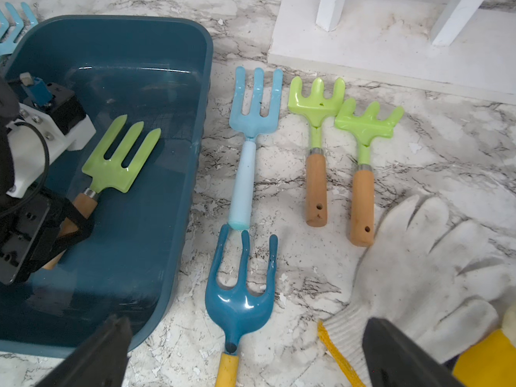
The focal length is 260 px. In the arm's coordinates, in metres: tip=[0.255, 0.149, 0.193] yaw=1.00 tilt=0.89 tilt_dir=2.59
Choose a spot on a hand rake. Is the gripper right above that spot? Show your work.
Hand rake: at (365, 127)
Spot straight below the gripper: (245, 324)
Error right in the picture ≈ 0.152 m
Error up in the picture ≈ 0.211 m
Picture right, in the arm's axes = (cos(yaw), sin(yaw)) = (cos(1.00), sin(1.00)) = (0.540, 0.841)
Picture up, in the arm's axes = (-sin(yaw), cos(yaw)) = (-0.841, 0.540)
Move = error right × picture right + error up × picture up = 0.152 × (0.540, 0.841) + 0.211 × (-0.841, 0.540) = (-0.095, 0.242) m
Target = tip + move = (0.255, 0.149) + (-0.095, 0.242) = (0.160, 0.391) m
Length of the move = √((-0.095)² + 0.242²) = 0.260 m
Lined up (within 0.02 m)? 0.260 ≥ 0.02, so no
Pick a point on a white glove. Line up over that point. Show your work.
White glove: at (414, 288)
Spot straight below the gripper: (245, 324)
Error right in the picture ≈ 0.168 m
Error up in the picture ≈ 0.031 m
Picture right, in the arm's axes = (cos(yaw), sin(yaw)) = (cos(1.00), sin(1.00)) = (0.540, 0.841)
Picture up, in the arm's axes = (-sin(yaw), cos(yaw)) = (-0.841, 0.540)
Move = error right × picture right + error up × picture up = 0.168 × (0.540, 0.841) + 0.031 × (-0.841, 0.540) = (0.065, 0.158) m
Target = tip + move = (0.255, 0.149) + (0.065, 0.158) = (0.320, 0.307) m
Length of the move = √(0.065² + 0.158²) = 0.171 m
Lined up before moving (within 0.02 m)? 0.171 ≥ 0.02, so no
